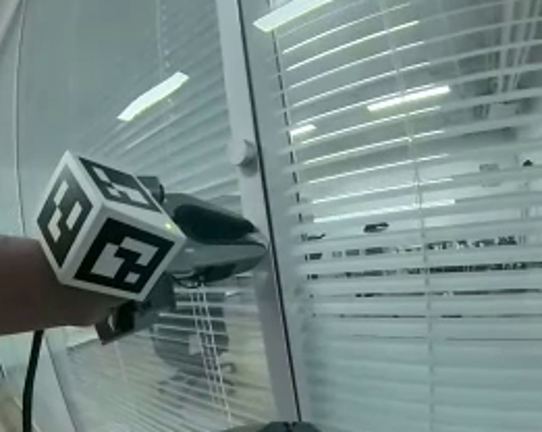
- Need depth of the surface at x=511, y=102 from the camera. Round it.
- Approximately 22 centimeters.
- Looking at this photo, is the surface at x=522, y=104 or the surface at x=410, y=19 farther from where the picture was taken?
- The surface at x=410, y=19.
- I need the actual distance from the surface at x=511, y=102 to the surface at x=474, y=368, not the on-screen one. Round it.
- Approximately 24 centimeters.
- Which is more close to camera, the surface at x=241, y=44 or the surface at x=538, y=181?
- The surface at x=538, y=181.
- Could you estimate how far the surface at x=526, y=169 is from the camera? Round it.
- Approximately 22 centimeters.
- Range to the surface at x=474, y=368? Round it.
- Approximately 22 centimeters.
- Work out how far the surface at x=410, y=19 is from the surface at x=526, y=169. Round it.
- Approximately 17 centimeters.
